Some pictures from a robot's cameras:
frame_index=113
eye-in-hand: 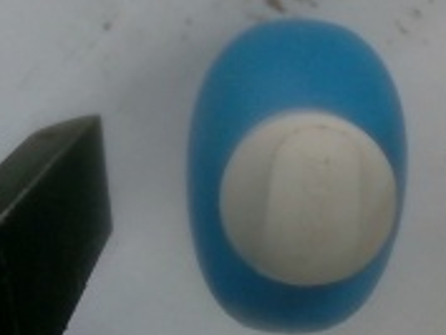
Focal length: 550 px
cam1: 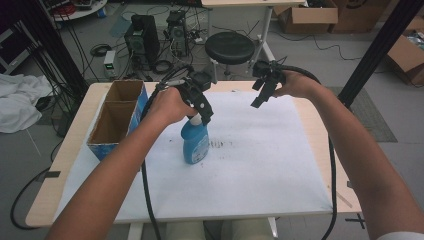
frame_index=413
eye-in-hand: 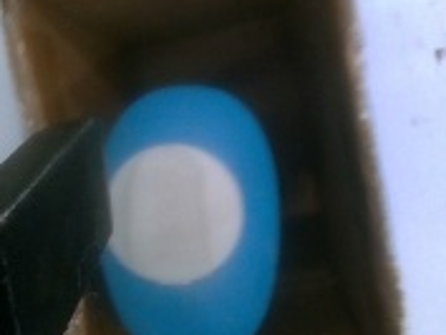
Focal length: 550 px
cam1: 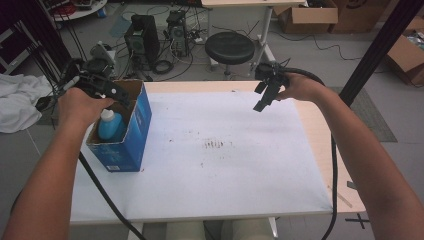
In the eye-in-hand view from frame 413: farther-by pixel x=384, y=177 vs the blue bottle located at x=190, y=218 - 7 in.
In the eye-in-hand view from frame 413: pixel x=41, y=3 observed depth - 7 in.
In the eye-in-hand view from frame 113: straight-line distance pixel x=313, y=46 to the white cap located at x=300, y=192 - 2 in.
